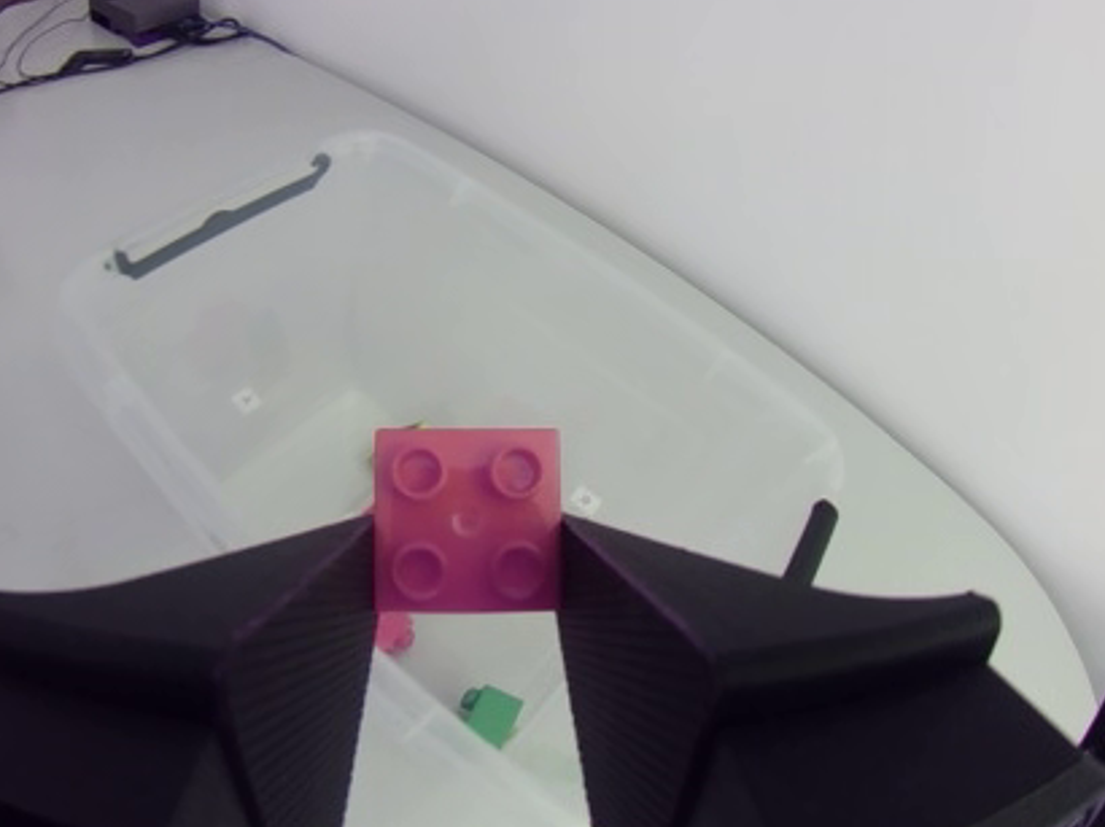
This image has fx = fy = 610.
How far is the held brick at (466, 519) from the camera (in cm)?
9.6
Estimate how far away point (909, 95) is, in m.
0.339
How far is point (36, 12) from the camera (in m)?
0.846
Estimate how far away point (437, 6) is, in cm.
57.6
